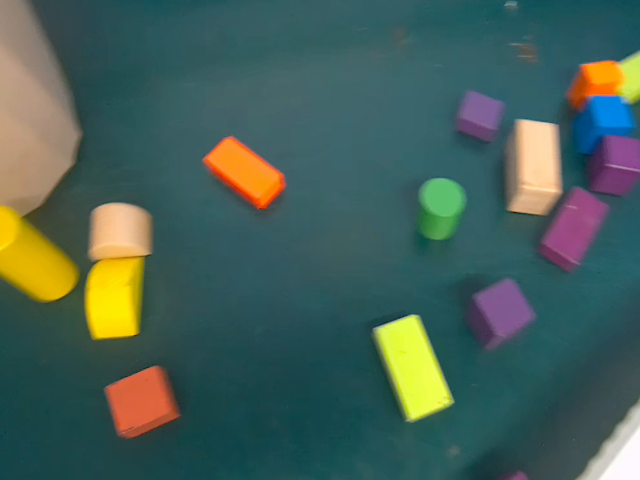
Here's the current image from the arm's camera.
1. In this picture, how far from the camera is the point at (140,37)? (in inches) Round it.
17
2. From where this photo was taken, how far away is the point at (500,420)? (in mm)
255
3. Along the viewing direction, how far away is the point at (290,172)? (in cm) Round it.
35
